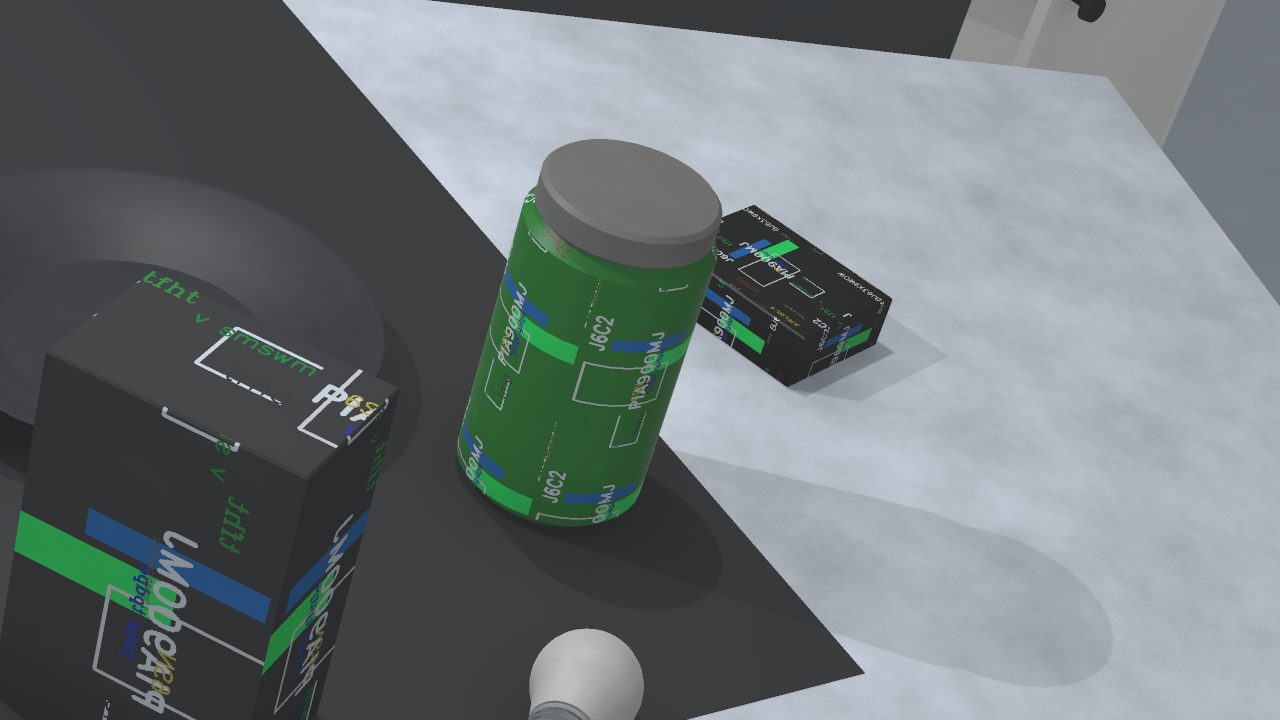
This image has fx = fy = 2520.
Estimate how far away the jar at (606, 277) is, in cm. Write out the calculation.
Actual size ≈ 15.7 cm
Edge pixels: (536, 522), (644, 146)
Size in pixels = √((644 - 536)² + (522 - 146)²) = 391 px
Depth = focal length · actual size / size in pixels = 2520 · 15.7 / 391 = 101.2 cm
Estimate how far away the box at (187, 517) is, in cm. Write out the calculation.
Actual size ≈ 11.3 cm
Edge pixels: (26, 476), (355, 560)
Size in pixels = √((355 - 26)² + (560 - 476)²) = 340 px
Depth = focal length · actual size / size in pixels = 2520 · 11.3 / 340 = 83.8 cm
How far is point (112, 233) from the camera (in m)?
1.101
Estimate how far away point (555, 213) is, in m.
0.959
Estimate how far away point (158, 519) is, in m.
0.805
